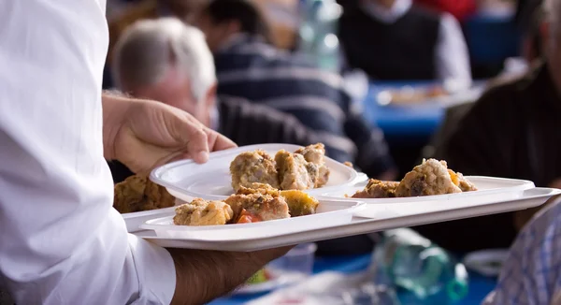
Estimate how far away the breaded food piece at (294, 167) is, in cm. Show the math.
Edges: (283, 149), (283, 190)
Actual span ≈ 3.6 cm
Span in pixels = 190 - 149 = 41 px
Focal length ≈ 1400 px
Depth = focal length · actual span / span in pixels = 1400 · 3.6 / 41 = 122.9 cm
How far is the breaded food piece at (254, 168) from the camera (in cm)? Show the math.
Edges: (229, 171), (276, 171)
Actual span ≈ 4.2 cm
Span in pixels = 276 - 229 = 47 px
Depth = focal length · actual span / span in pixels = 1400 · 4.2 / 47 = 125.1 cm
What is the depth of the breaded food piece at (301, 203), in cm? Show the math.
Edges: (280, 191), (315, 212)
Actual span ≈ 3.3 cm
Span in pixels = √((315 - 280)² + (212 - 191)²) = 41 px
Depth = focal length · actual span / span in pixels = 1400 · 3.3 / 41 = 112.7 cm
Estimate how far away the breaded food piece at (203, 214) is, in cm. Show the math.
Edges: (175, 212), (233, 212)
Actual span ≈ 4.7 cm
Span in pixels = 233 - 175 = 58 px
Depth = focal length · actual span / span in pixels = 1400 · 4.7 / 58 = 113.4 cm
